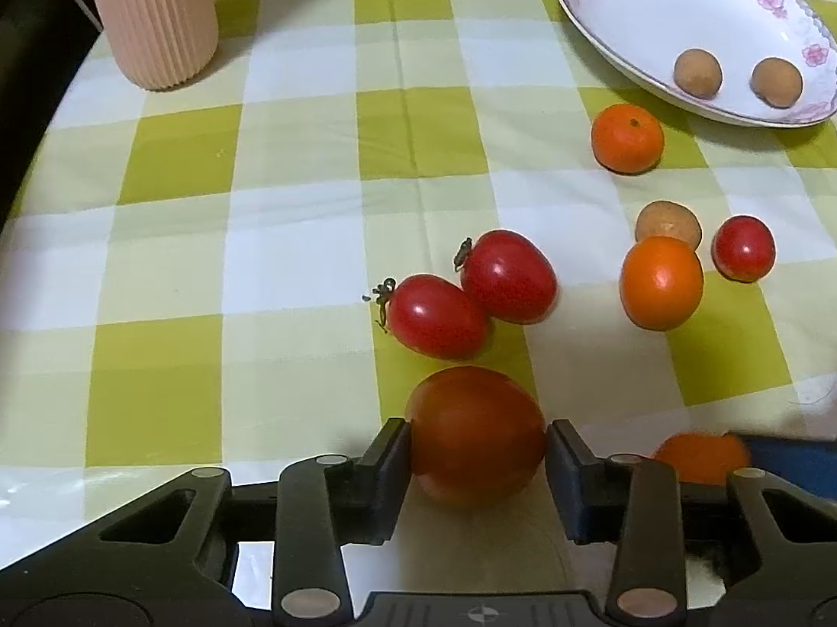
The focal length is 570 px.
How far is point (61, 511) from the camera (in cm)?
15.4
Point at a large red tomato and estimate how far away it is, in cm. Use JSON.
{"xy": [477, 429], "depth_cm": 14.3}
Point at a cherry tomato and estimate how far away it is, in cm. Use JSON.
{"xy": [507, 274], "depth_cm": 19.8}
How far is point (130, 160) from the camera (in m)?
0.227
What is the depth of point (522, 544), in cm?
17.7
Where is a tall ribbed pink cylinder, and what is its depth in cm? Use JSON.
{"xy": [163, 30], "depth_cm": 21.8}
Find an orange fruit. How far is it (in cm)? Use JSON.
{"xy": [626, 137], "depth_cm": 24.0}
